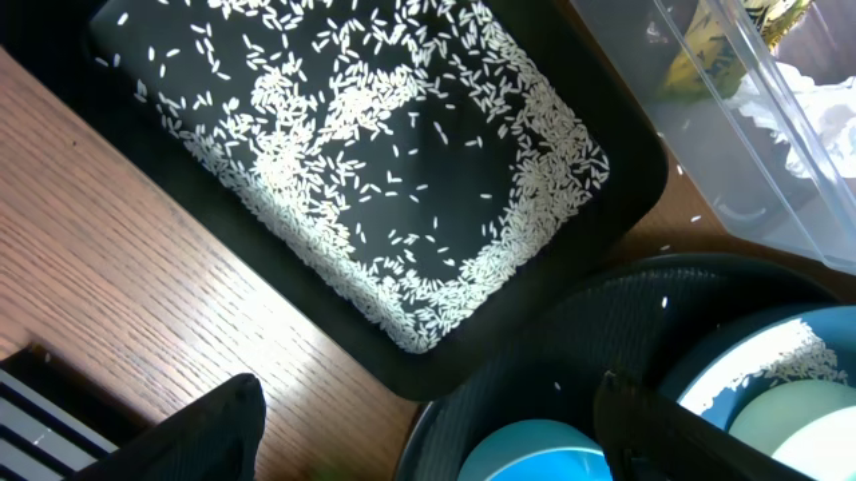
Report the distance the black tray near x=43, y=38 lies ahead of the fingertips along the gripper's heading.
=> 14.3 centimeters
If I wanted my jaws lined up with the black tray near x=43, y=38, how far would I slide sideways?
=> Left: 17.4 centimeters
